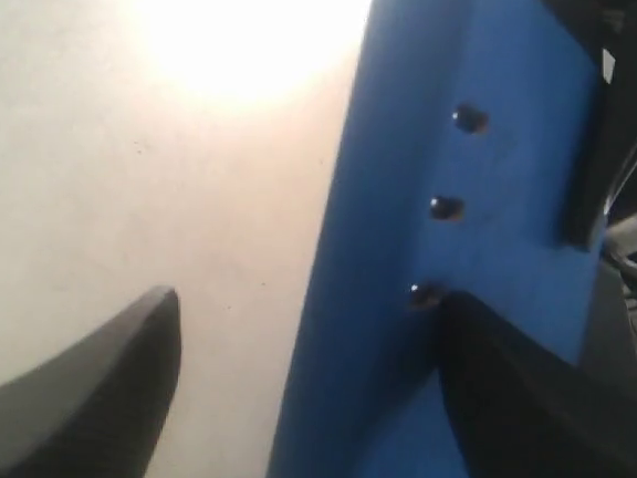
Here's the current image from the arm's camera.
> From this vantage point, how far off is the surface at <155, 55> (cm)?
27.0 cm
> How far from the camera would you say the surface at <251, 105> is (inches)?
11.5 in
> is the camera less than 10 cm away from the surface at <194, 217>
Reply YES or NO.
NO
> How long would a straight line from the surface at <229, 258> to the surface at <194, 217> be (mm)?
23 mm
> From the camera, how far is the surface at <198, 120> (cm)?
26.3 cm
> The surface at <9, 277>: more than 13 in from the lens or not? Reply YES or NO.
NO
